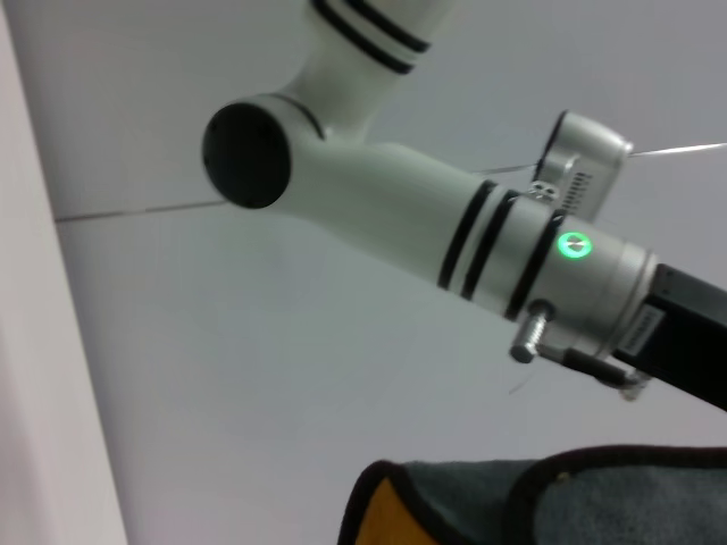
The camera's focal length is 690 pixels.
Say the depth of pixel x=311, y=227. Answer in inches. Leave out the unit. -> 25.6
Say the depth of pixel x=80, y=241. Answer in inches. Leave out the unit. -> 24.4
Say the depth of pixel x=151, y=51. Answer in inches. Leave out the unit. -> 22.4
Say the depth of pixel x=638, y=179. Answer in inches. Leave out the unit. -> 26.6
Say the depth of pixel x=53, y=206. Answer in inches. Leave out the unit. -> 23.7
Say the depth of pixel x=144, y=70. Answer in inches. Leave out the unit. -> 22.6
